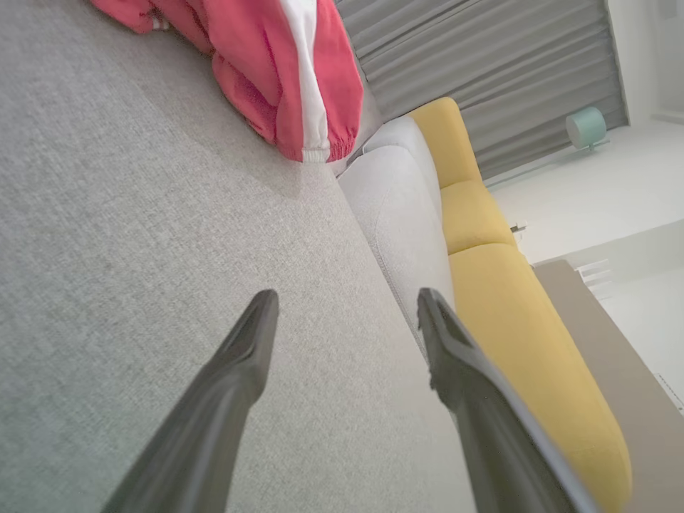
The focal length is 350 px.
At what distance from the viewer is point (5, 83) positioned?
0.412ft

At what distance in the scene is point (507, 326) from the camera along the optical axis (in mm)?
1117

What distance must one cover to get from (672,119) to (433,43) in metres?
2.147

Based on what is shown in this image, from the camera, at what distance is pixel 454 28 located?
10.466 feet

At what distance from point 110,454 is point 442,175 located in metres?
2.921

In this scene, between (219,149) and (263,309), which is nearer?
(263,309)

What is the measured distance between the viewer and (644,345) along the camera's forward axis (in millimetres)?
1474

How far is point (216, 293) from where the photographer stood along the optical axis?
180 mm

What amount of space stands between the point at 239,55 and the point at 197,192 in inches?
3.38

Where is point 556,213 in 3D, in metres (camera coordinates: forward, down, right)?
(2.314, -0.291, 1.447)

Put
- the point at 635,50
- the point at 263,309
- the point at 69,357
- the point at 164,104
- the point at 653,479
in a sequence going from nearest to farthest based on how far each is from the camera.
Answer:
the point at 263,309 → the point at 69,357 → the point at 164,104 → the point at 653,479 → the point at 635,50

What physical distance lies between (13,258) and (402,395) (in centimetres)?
32.2

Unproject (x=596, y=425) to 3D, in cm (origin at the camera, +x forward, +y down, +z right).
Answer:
(74.4, 38.3, 57.5)

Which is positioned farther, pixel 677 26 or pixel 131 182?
pixel 677 26

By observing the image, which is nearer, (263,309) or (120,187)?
(263,309)

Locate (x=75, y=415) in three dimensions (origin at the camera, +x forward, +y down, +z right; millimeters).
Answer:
(114, 54, -91)

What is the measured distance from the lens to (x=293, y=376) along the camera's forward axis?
21.0 cm

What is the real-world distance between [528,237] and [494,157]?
1.683 metres

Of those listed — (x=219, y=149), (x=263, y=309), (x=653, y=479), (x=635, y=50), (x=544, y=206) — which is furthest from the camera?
(x=635, y=50)

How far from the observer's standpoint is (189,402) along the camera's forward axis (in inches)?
2.59

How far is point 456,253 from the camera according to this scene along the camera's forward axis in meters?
1.753

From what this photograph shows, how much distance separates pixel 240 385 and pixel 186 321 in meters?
0.100

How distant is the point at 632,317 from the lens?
5.375 ft
